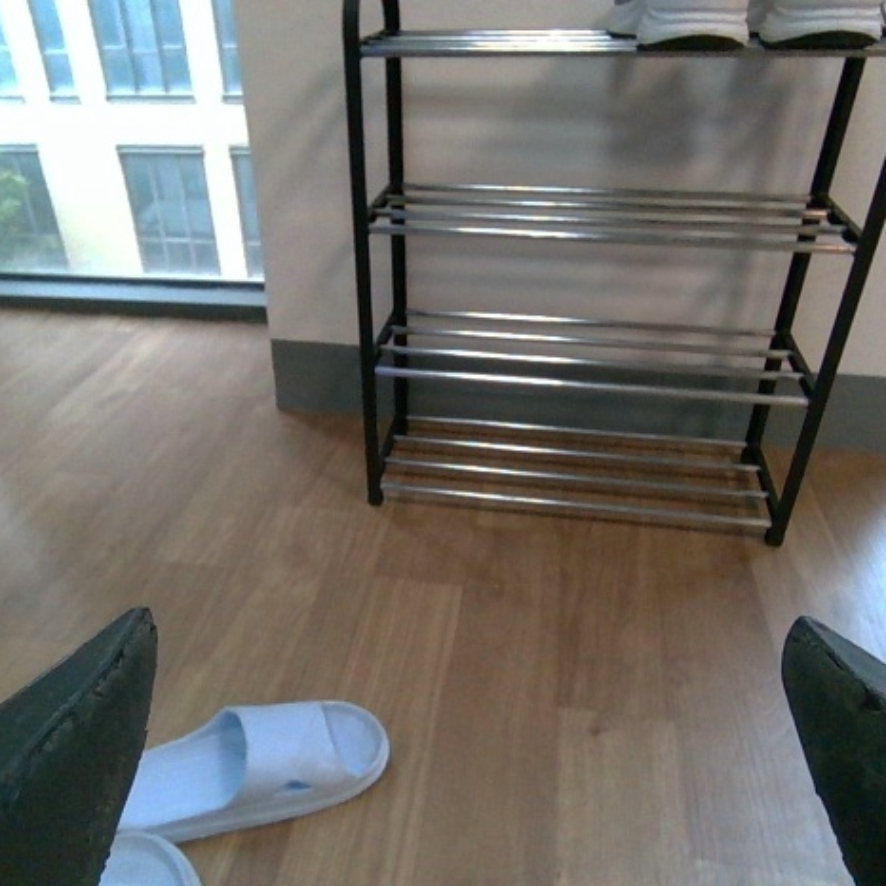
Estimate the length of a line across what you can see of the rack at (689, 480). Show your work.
Actual size ≈ 50.7 cm
Edges: (356, 272), (867, 272)
Apparent size = 867 - 356 = 511 px
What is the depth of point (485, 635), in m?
0.78
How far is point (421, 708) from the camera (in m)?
0.71
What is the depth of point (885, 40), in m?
0.60
